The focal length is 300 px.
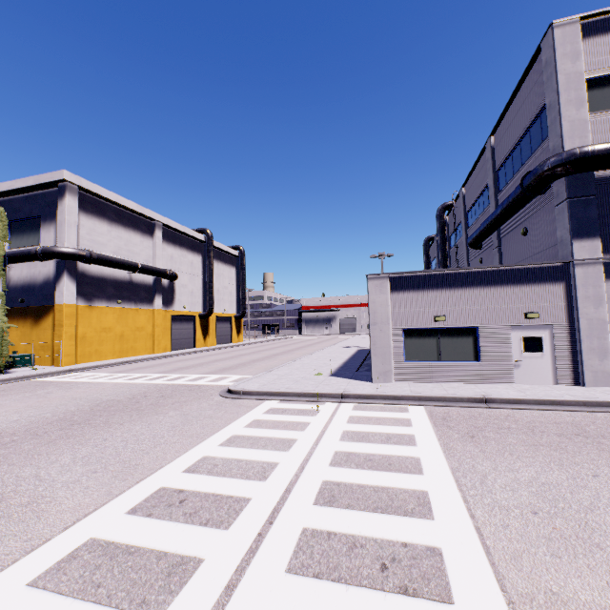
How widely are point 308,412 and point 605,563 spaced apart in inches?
299

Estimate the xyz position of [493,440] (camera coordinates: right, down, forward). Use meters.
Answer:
(4.61, 3.33, 7.47)

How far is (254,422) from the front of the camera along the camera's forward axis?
9430 millimetres

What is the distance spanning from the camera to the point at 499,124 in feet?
62.8

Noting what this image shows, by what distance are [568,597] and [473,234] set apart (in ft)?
73.1

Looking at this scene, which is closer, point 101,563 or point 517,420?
point 101,563

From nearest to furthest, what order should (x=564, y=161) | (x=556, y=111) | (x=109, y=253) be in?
(x=564, y=161) → (x=556, y=111) → (x=109, y=253)

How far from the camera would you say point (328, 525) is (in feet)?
14.8

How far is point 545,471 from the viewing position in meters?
5.91

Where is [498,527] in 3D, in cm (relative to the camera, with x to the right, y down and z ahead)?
(275, 318, 435)

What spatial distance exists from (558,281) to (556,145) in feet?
19.0

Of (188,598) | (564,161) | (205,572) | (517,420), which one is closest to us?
(188,598)

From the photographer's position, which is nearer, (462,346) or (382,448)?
(382,448)

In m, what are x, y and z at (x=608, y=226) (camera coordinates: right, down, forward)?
(11.94, -3.09, 12.00)

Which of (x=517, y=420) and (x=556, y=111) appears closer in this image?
(x=517, y=420)

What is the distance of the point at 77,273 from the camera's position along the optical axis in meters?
26.0

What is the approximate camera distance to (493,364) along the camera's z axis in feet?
41.9

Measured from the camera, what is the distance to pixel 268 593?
3395 millimetres

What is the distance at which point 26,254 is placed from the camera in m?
24.2

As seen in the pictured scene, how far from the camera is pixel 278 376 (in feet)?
54.0

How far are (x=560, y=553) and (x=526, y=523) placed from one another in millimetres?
572

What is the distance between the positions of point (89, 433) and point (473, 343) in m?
14.4

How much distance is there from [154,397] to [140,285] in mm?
23088
